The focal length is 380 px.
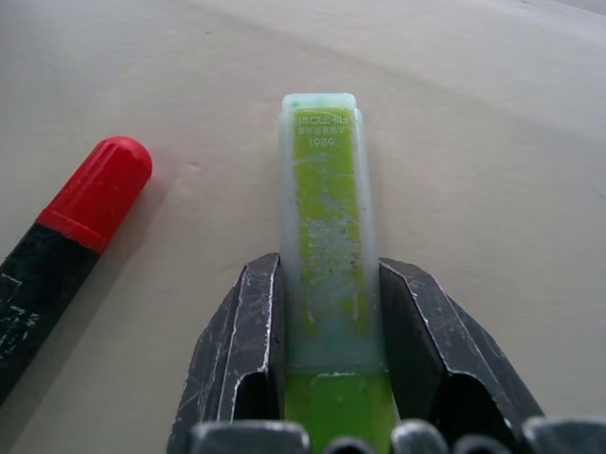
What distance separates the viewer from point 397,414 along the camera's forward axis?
0.080 meters

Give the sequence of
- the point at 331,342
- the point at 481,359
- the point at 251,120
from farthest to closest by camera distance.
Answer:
the point at 251,120, the point at 331,342, the point at 481,359

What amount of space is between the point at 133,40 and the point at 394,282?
0.433 feet

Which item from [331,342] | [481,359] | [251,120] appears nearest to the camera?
[481,359]

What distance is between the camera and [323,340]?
0.084 m

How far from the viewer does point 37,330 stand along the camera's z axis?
0.089 meters

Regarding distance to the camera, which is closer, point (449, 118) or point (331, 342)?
point (331, 342)

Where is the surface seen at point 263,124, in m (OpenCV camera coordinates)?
(-0.012, -0.035, 0.129)

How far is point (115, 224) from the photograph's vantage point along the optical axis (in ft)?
0.342

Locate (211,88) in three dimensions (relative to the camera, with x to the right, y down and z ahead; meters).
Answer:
(-0.031, -0.050, 0.134)

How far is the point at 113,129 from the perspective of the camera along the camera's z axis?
123 millimetres

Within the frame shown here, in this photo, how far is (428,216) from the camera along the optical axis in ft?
0.384

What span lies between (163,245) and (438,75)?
4.62 inches

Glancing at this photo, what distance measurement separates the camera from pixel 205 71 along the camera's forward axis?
0.449ft

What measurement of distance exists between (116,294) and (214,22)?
0.361ft

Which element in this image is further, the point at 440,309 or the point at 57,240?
the point at 57,240

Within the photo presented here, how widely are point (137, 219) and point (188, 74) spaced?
60mm

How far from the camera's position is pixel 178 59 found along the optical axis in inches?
5.46

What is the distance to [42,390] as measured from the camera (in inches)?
3.57

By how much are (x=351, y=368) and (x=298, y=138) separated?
0.198ft

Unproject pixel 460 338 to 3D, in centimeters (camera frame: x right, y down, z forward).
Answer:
(2.8, 1.9, 6.4)

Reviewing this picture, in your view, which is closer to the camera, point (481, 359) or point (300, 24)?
point (481, 359)

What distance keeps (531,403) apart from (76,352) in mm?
101
